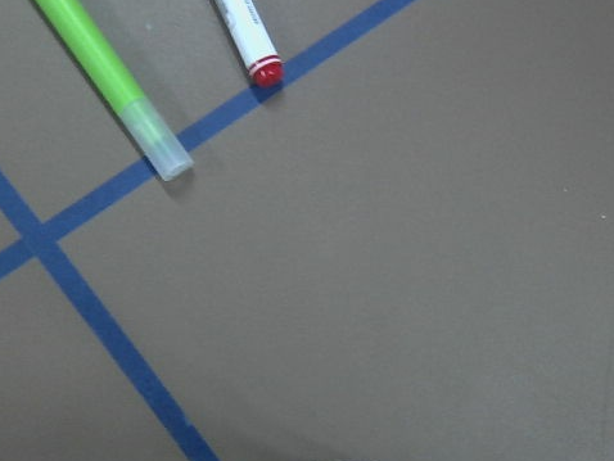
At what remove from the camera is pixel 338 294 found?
27.7cm

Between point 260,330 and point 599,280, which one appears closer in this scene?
point 260,330

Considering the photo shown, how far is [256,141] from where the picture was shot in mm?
284

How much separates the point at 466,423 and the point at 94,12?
0.851 feet

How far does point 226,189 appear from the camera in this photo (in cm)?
27.9

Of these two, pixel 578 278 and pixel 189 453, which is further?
pixel 578 278

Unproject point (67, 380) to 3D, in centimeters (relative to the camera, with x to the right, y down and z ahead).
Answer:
(-10.2, 6.4, 25.6)

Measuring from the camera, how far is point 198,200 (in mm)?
276

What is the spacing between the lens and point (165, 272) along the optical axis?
269 millimetres

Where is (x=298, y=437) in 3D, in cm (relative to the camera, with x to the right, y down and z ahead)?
(-0.4, 9.3, 26.5)

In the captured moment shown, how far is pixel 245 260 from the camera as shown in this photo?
10.80 inches

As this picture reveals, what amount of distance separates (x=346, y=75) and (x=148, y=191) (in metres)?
0.110

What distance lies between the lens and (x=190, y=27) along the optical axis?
0.289 m

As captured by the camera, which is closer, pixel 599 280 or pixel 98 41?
pixel 98 41

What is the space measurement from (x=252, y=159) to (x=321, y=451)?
13.8 cm

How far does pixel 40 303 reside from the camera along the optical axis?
260 mm

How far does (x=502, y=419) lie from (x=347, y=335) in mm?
86

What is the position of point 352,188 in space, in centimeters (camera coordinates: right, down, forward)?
(2.2, -2.0, 28.6)

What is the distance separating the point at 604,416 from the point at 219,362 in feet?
0.623

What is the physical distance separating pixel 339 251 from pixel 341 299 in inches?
0.91

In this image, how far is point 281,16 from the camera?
296 mm
